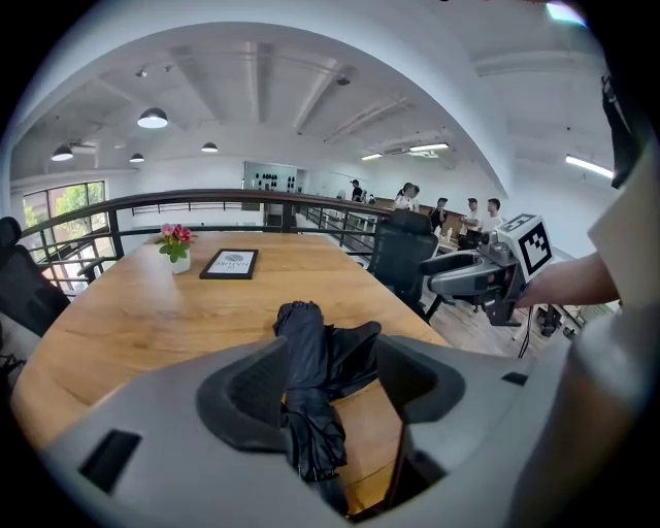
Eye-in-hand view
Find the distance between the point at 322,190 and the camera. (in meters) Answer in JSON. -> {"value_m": 5.527}
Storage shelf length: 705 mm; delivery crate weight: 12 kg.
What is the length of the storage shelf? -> The storage shelf is 705 mm long.
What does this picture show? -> A gripper is positioned over a dark folded item on a wooden table in a bright, open office-like space, with people in the background.
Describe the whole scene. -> A wide-angle view looks across a wooden table with a dark folded item lying between two black gripper fingers, a small pot of pink flowers and a black-framed sign. On the right, an arm reaches in with another gripper that carries a black-and-white square marker. Behind the table are office chairs, a railing and several people in a large white room with hanging lamps.
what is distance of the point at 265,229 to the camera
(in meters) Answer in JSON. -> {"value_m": 0.944}
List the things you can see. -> Wooden table, dark folded item, potted flowers, framed sign, office chairs, grippers, railing, lamps, people.
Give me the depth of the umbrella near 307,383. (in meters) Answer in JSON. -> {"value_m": 0.147}
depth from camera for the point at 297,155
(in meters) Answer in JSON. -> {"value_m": 4.756}
